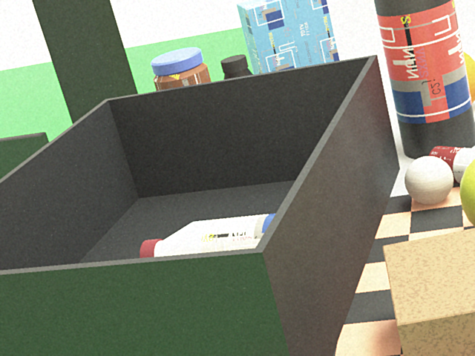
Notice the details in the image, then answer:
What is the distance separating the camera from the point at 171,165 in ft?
3.17

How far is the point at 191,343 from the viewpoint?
55.0 cm

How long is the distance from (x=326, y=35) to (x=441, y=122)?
0.694ft

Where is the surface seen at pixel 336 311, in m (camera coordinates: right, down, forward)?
(0.070, 0.095, 0.632)

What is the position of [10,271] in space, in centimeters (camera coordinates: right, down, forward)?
(-14.7, 6.0, 57.7)

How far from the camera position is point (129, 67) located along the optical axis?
379.6cm

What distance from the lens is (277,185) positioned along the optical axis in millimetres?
926

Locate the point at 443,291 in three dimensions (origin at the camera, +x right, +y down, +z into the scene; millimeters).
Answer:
(125, 69, 541)

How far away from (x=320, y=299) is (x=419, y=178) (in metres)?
0.22

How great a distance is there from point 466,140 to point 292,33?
0.25 meters

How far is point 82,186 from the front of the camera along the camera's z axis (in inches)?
35.08

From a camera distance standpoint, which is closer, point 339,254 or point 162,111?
point 339,254

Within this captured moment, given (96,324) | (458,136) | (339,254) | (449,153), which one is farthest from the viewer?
(458,136)

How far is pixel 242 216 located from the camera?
34.42 inches

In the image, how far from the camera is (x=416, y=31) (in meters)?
0.85

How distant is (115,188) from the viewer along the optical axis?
95.1 cm

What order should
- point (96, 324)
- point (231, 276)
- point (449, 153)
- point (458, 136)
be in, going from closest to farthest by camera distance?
1. point (231, 276)
2. point (96, 324)
3. point (449, 153)
4. point (458, 136)

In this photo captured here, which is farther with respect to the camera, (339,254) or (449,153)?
(449,153)

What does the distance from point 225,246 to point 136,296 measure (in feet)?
0.58

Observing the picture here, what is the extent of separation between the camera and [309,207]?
1.971ft

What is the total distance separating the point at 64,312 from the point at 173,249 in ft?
0.59

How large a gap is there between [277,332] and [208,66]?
4296 mm
